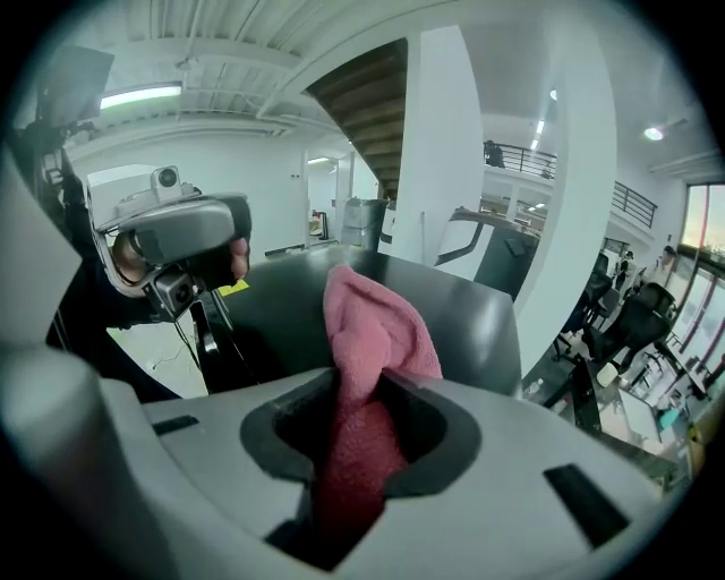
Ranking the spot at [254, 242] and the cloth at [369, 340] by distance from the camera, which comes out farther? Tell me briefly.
The spot at [254, 242] is the more distant one.
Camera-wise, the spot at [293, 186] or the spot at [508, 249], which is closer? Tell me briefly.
The spot at [508, 249] sits closer.
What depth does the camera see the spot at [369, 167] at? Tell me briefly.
Depth: 2.55 m.
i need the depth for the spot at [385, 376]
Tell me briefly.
Looks like 0.09 m.
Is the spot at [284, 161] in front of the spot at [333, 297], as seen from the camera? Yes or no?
no
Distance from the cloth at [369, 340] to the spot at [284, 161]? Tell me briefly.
Around 3.80 m, point to point.
